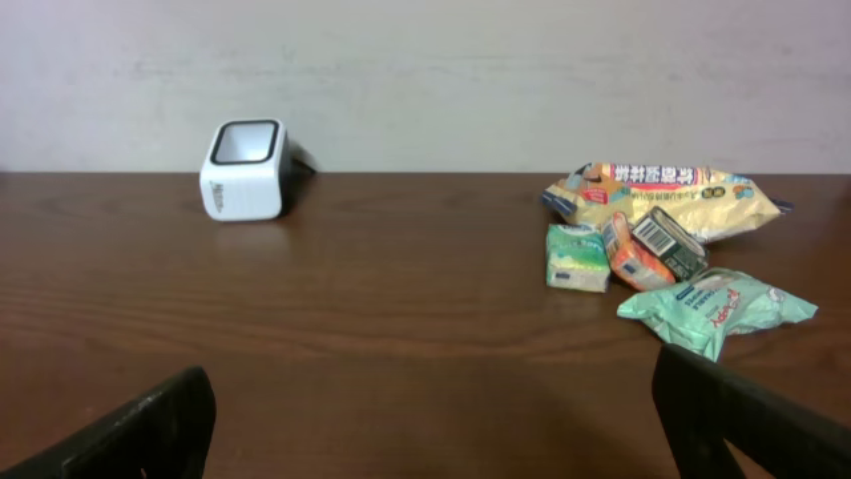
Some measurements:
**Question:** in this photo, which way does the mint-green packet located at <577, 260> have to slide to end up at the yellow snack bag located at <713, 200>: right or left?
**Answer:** Right

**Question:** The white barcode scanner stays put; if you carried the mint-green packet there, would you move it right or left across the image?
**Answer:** Left

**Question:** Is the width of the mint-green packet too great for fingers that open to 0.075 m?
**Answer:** No

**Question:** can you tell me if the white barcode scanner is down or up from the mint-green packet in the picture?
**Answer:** Up

